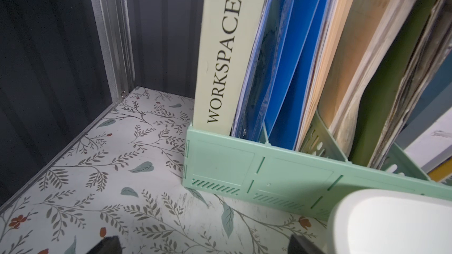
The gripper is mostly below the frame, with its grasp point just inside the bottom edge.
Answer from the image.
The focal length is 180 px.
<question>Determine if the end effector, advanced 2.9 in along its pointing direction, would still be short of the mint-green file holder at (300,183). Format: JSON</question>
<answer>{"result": true}</answer>
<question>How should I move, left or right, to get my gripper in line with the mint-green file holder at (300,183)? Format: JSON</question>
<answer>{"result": "right"}</answer>
